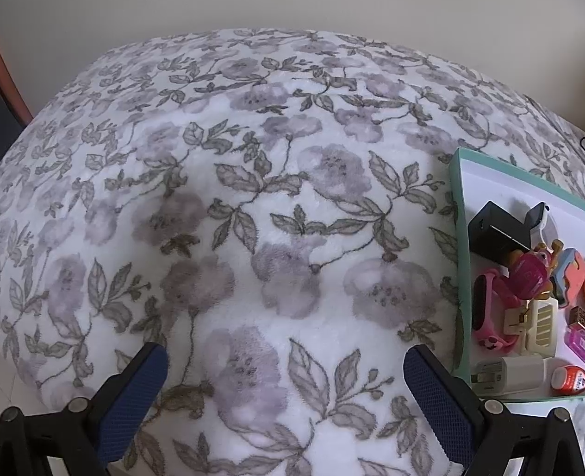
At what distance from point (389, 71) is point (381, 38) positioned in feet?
0.459

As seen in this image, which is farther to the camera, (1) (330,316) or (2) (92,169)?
(2) (92,169)

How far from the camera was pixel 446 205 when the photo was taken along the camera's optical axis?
0.786ft

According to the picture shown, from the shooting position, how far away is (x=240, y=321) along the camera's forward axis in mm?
194

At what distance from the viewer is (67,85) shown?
0.463 meters

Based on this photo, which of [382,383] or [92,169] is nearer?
[382,383]

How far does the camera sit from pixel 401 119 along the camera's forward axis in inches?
11.77

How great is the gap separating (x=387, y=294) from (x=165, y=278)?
0.174 meters

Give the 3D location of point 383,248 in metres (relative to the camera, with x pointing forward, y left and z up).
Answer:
(0.220, -0.073, -0.007)

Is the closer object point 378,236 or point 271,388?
point 271,388

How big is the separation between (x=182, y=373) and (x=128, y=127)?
0.319 m

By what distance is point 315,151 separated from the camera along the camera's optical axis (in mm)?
273

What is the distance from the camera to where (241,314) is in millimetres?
197

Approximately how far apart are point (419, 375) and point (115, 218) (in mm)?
281

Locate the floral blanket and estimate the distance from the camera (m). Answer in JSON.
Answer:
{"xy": [232, 213], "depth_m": 0.240}

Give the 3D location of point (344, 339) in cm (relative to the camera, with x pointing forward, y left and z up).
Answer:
(18.6, -3.6, -7.0)

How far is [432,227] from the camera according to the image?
0.228m

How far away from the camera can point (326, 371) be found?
0.176 m

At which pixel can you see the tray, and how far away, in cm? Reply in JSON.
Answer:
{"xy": [464, 269], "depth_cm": 18.8}
